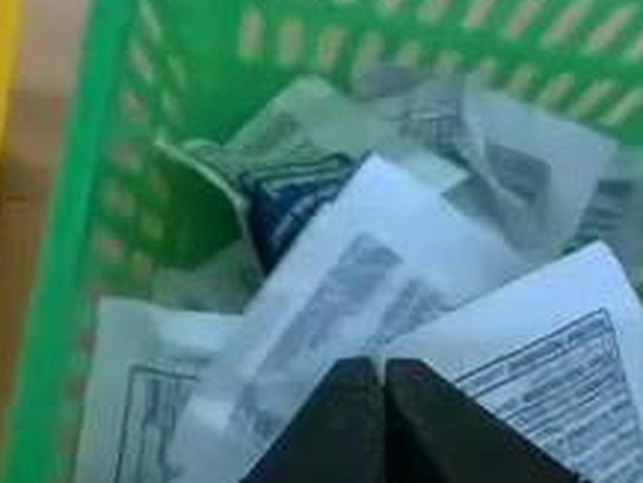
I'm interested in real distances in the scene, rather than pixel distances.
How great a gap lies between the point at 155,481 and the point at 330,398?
0.176 ft

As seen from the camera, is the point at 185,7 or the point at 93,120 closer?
the point at 93,120

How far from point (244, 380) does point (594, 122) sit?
0.313 ft

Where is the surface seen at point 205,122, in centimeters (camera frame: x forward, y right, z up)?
(18.8, -2.3, 2.3)

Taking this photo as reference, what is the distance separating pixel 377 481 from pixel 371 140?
0.317 feet

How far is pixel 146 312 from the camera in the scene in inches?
5.58

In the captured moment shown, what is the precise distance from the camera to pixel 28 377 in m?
0.12

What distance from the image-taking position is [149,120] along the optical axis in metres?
0.15

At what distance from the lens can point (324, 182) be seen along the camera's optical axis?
6.08 inches

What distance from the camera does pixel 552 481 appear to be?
0.251ft

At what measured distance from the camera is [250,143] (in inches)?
6.97

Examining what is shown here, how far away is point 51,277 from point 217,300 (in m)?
0.05

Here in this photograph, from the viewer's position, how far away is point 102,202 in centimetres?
13.4

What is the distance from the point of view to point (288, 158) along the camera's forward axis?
0.551 feet

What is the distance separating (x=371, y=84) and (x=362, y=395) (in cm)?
9.3

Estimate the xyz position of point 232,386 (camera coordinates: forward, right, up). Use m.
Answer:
(0.129, -0.012, -0.019)

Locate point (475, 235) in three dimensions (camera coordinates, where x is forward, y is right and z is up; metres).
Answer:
(0.134, 0.021, 0.001)

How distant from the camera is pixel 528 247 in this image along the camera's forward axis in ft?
0.53

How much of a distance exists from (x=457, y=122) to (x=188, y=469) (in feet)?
0.25
